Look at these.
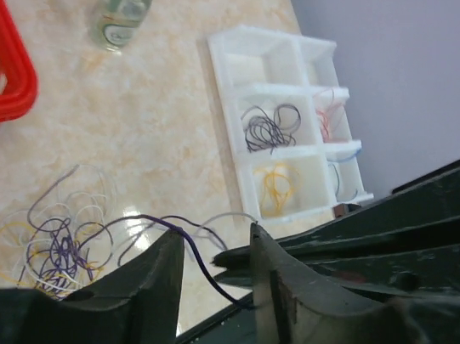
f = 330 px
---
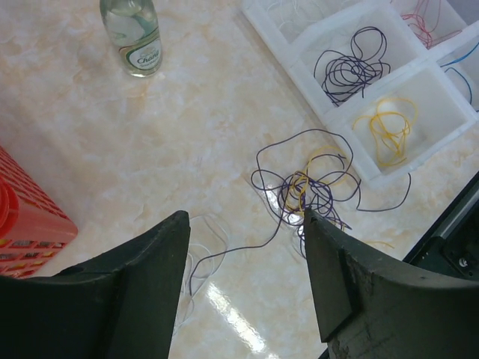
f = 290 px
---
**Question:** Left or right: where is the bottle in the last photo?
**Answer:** Left.

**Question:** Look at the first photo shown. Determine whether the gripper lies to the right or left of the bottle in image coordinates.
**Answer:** Right.

